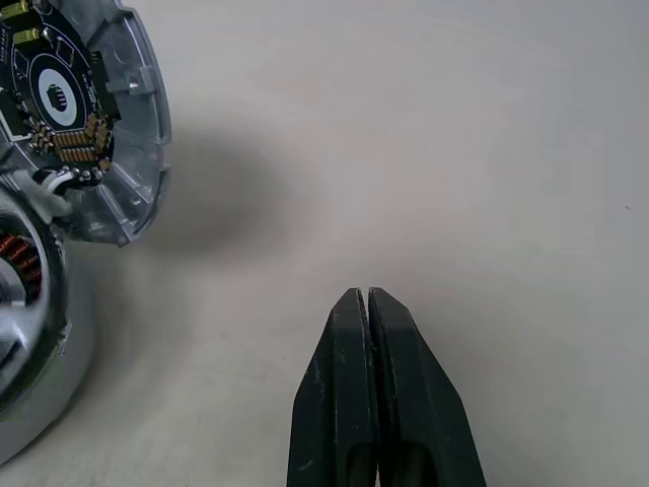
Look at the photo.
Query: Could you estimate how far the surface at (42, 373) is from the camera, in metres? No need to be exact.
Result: 0.11 m
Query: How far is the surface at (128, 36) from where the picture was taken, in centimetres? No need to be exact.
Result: 9 cm
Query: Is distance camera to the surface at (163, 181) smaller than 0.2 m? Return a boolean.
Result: true
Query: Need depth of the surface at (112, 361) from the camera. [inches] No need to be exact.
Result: 5 in
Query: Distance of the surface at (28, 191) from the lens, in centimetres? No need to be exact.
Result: 13 cm
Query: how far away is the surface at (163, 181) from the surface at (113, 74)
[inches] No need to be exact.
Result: 1 in
